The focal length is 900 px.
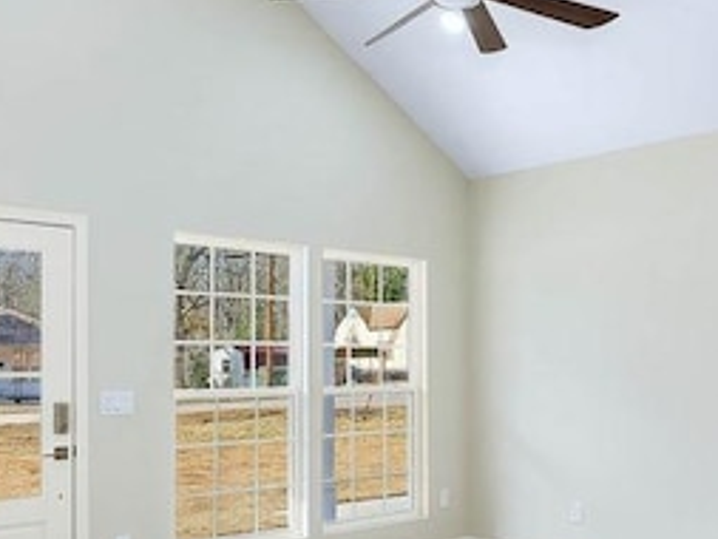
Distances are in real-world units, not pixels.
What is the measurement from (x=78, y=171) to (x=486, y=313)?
296 centimetres

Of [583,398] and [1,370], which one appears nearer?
[1,370]

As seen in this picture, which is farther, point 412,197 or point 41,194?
point 412,197

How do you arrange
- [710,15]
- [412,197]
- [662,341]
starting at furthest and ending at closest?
[412,197] > [662,341] > [710,15]

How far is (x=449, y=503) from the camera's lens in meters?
6.33

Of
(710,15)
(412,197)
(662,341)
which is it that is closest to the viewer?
(710,15)

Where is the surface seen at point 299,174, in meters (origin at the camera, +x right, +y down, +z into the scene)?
(-0.35, -0.57, 5.77)

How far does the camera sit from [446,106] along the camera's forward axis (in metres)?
6.06

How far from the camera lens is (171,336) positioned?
514cm

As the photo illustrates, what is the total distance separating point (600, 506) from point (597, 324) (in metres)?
1.18

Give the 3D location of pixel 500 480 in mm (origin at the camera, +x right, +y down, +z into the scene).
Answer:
(1024, 1521, 6222)

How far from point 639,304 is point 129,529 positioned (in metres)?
3.27

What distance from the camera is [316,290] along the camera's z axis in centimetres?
579

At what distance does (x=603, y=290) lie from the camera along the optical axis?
568 cm

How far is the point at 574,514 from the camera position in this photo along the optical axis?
5.69 metres

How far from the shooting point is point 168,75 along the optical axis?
5271 millimetres

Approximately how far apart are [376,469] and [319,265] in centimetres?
150

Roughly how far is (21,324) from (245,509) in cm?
171

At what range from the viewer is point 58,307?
189 inches

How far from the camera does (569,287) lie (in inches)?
232

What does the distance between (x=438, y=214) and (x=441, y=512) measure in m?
2.15

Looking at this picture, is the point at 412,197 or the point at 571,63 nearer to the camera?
the point at 571,63

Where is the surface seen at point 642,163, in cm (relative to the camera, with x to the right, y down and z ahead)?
(178, -66, 553)
